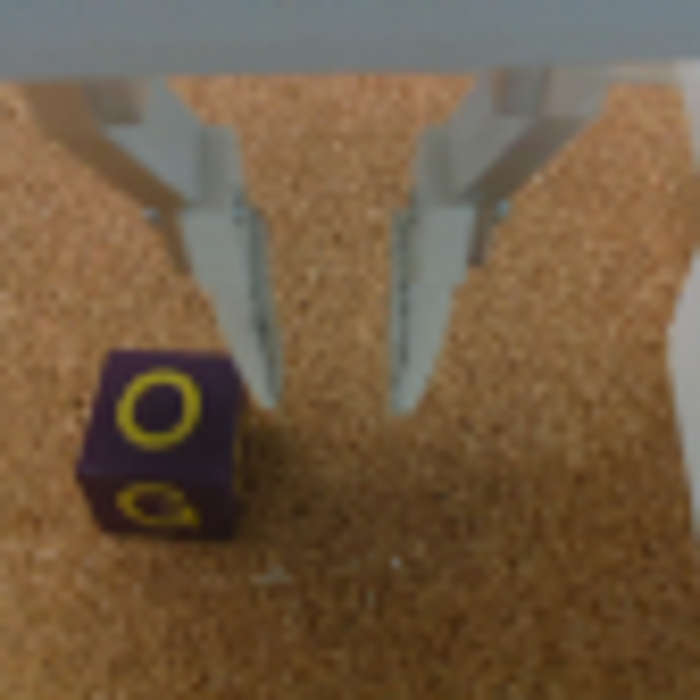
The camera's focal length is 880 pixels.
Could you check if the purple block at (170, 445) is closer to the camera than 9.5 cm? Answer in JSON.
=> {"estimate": false}
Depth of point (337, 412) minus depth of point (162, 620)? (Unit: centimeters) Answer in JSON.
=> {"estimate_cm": 3.7}
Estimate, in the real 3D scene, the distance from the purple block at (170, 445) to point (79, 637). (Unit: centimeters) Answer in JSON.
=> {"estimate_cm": 5.2}
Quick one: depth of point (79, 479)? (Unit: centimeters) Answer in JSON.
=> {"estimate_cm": 21.0}
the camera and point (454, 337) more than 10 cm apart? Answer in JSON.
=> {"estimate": true}
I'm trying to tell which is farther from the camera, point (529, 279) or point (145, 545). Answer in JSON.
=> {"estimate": "point (529, 279)"}
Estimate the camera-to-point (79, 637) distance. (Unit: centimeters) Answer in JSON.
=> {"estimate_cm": 21.5}
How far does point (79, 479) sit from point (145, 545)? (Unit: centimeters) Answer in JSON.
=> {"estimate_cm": 3.0}
